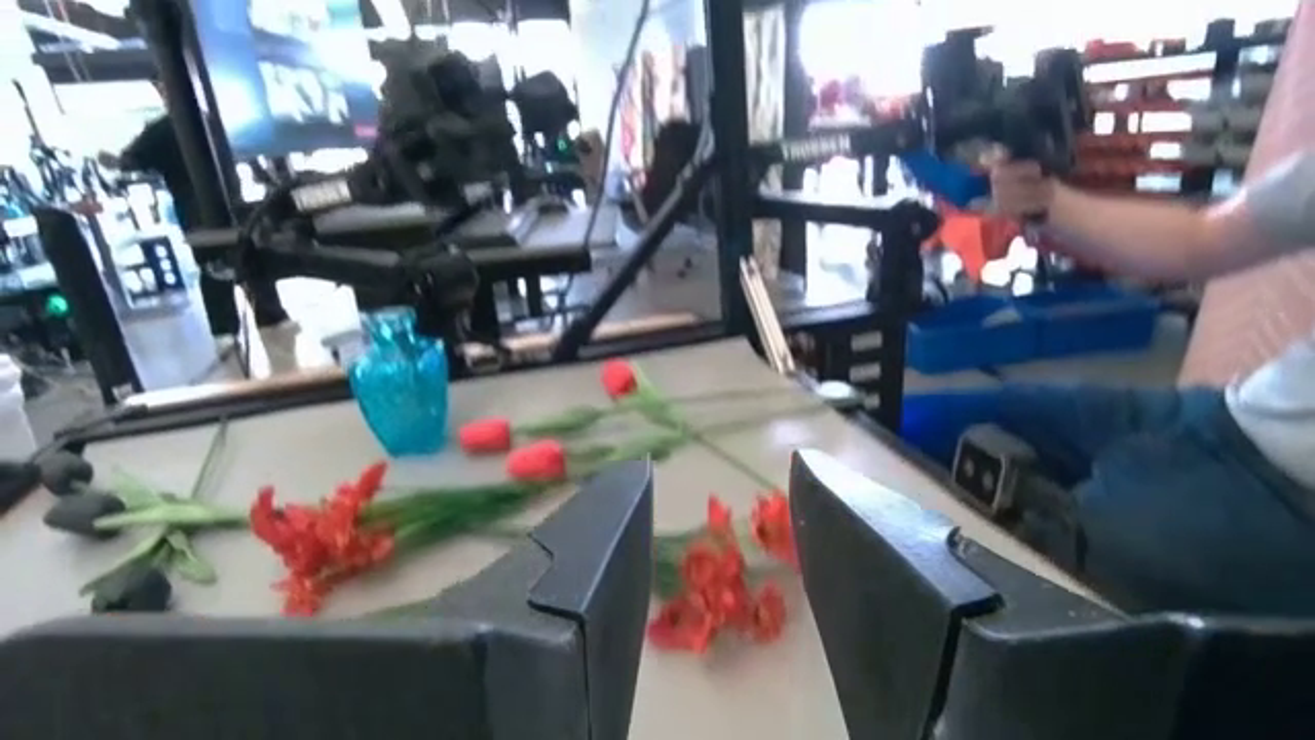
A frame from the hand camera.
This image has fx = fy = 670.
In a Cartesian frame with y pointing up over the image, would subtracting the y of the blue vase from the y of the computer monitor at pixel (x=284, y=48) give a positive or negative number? positive
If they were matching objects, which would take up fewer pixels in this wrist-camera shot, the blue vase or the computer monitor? the computer monitor
